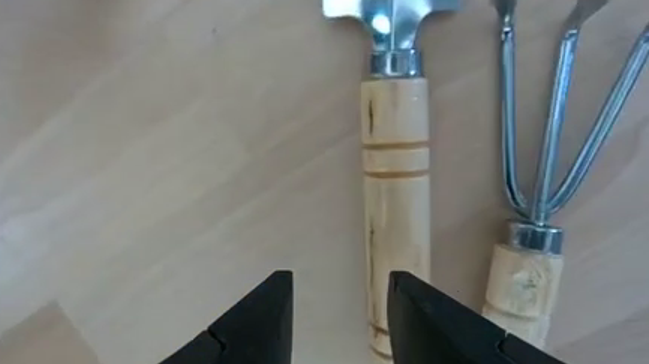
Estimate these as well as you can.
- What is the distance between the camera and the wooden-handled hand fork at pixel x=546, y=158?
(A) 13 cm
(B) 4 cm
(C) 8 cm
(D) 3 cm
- (A)
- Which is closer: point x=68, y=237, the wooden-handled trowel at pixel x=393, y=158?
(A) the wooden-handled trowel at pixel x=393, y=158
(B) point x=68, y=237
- (A)
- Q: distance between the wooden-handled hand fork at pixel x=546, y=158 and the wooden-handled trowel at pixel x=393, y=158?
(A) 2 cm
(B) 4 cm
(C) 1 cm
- (B)
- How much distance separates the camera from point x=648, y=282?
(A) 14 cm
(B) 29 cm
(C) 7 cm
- (A)
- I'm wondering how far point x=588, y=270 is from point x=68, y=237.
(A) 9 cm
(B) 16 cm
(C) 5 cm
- (B)
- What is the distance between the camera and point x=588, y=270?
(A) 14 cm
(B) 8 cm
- (A)
